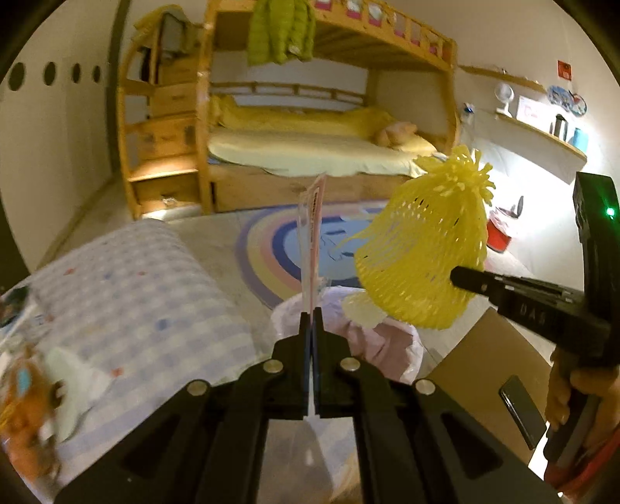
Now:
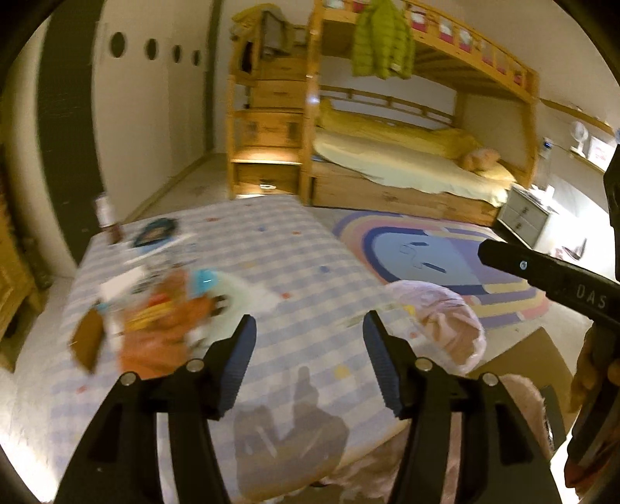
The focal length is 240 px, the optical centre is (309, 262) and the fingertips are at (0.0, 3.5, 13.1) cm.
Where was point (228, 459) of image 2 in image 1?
out of view
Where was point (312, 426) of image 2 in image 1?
out of view
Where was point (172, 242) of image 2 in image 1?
[21, 318]
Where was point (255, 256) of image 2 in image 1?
[97, 317]
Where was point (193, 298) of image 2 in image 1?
[24, 396]
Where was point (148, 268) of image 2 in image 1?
[11, 352]
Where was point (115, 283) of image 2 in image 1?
out of view
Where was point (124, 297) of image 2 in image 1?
out of view
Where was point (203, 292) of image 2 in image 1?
[32, 386]
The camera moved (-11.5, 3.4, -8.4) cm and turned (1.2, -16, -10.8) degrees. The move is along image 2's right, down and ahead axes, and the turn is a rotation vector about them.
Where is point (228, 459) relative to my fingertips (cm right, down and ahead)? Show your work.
Same point in image 1: out of view, so can't triangulate
Estimated depth: about 12.7 cm
Right of the camera: about -6.2 cm
Down from the camera: about 15.0 cm
Offset = (right, down, depth) - fingertips = (-6.2, 15.0, 12.7) - (0.0, 3.5, 13.1) = (-6.2, 11.5, -0.4) cm
Would closing now pinch that exact spot? no
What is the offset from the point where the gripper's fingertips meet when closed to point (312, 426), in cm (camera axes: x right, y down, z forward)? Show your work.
Same point in image 1: out of view, so can't triangulate
Estimated depth: about 15.9 cm
Right of the camera: about 0.2 cm
Down from the camera: about 13.2 cm
Offset = (right, down, depth) - fingertips = (0.2, 13.2, 15.9) - (0.0, 3.5, 13.1) = (0.2, 9.7, 2.8) cm
Would closing now pinch that exact spot? no
